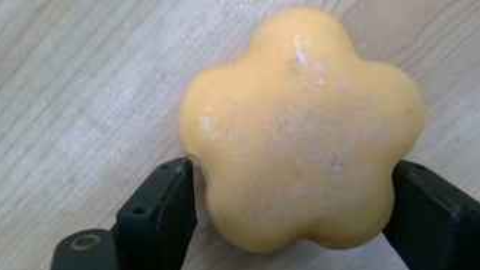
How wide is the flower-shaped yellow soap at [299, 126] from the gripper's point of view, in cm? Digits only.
5.9
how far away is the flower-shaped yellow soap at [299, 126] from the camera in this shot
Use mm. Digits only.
74
